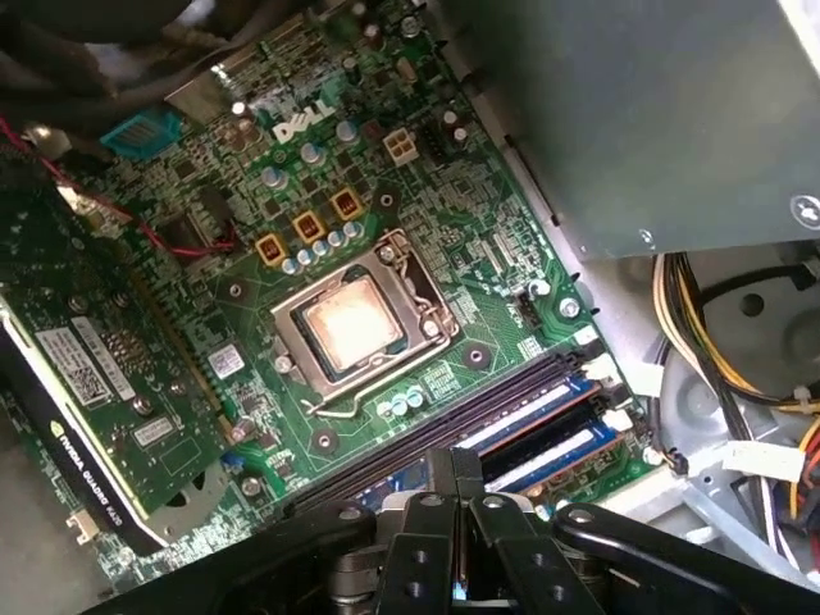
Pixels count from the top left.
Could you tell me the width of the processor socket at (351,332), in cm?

It's about 5.0 centimetres across.

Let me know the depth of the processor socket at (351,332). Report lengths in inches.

Around 8.3 inches.

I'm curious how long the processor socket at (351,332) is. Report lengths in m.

I'd guess 0.073 metres.

